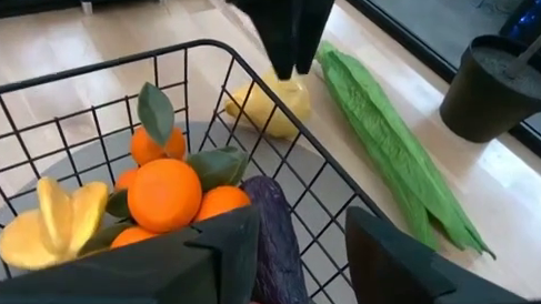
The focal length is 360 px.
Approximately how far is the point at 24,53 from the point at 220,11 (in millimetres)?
270

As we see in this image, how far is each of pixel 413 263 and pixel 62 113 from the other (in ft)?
1.299

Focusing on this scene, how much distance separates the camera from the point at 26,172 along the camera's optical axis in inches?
12.67

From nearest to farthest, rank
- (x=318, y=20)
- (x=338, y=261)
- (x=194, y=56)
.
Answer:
1. (x=318, y=20)
2. (x=338, y=261)
3. (x=194, y=56)

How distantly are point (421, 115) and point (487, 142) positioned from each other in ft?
0.314

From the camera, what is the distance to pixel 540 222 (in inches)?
16.54

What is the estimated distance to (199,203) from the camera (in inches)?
8.00

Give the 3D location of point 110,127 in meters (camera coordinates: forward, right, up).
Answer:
(0.376, -0.168, 0.026)

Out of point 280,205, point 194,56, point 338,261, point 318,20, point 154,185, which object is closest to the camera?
point 154,185

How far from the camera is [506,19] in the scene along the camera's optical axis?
10.563 feet

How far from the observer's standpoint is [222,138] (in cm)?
39.6

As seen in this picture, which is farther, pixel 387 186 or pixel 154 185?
pixel 387 186

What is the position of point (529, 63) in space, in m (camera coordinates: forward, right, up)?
(0.466, 0.338, 0.115)

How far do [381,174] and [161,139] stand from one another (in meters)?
0.250

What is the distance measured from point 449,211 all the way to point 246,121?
228mm

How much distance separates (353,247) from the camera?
9.3 cm

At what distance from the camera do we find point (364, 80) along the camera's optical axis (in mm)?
429

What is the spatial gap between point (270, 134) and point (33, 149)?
0.238 metres

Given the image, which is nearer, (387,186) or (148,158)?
(148,158)

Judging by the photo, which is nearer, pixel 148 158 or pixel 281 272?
pixel 281 272

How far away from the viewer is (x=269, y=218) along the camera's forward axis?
0.776 feet

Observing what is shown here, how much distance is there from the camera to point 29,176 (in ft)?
1.052

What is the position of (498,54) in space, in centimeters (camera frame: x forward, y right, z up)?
(47.0, 29.9, 12.7)
